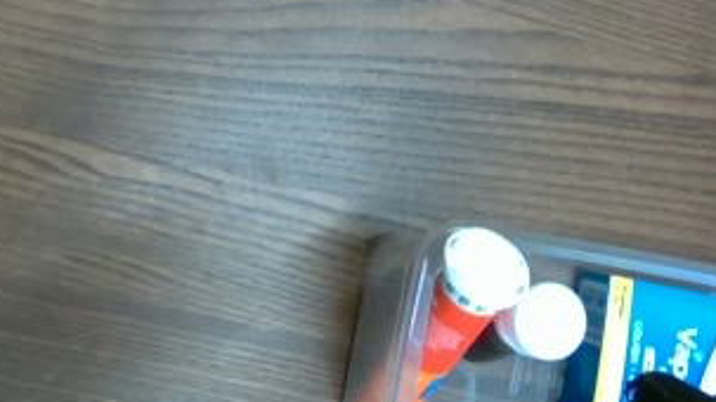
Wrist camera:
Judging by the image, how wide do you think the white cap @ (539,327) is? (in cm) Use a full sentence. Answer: Side to side, the width of the white cap @ (539,327) is about 3.3 cm.
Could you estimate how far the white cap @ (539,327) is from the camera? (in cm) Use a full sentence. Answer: From the lens, the white cap @ (539,327) is about 29.4 cm away.
